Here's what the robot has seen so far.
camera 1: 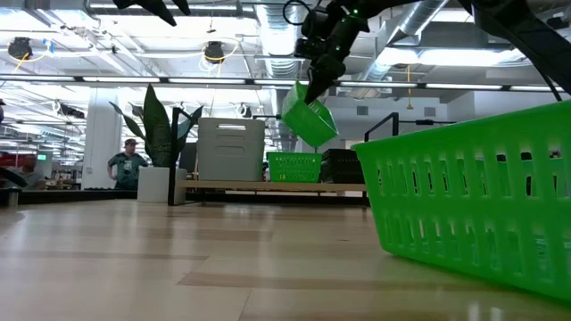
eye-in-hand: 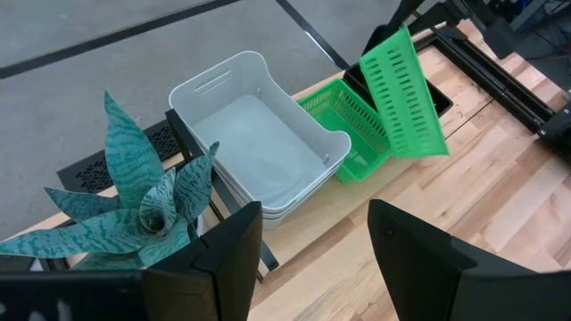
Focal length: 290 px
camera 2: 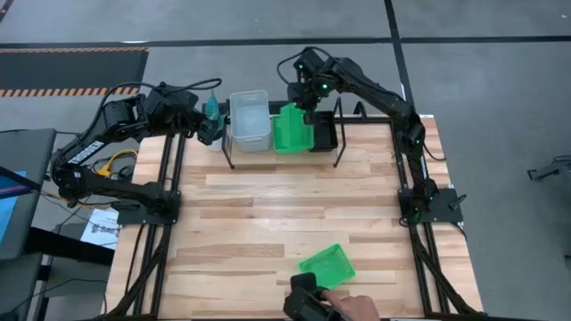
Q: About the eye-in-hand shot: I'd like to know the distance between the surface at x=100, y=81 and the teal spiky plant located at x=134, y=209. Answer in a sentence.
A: Taking depth into account, the surface at x=100, y=81 and the teal spiky plant located at x=134, y=209 are 61.3 in apart.
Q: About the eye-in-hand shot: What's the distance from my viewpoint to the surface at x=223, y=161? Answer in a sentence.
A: Judging by eye, the surface at x=223, y=161 is 15.5 in from the camera.
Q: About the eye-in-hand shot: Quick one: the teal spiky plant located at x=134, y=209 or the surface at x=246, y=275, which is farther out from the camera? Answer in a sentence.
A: Given the surface at x=246, y=275 and the teal spiky plant located at x=134, y=209, the farther one from the lens is the teal spiky plant located at x=134, y=209.
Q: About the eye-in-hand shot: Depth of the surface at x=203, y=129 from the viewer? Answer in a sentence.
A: The range from the camera to the surface at x=203, y=129 is 15.9 in.
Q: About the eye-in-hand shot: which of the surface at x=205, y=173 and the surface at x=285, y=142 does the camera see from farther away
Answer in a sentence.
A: Of the surface at x=205, y=173 and the surface at x=285, y=142, the more distant from the viewpoint is the surface at x=285, y=142.
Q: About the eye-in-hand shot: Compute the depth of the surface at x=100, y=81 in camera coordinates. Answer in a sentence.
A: Judging by eye, the surface at x=100, y=81 is 60.2 in from the camera.
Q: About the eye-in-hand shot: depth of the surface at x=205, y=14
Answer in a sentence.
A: From the lens, the surface at x=205, y=14 is about 74.2 in away.
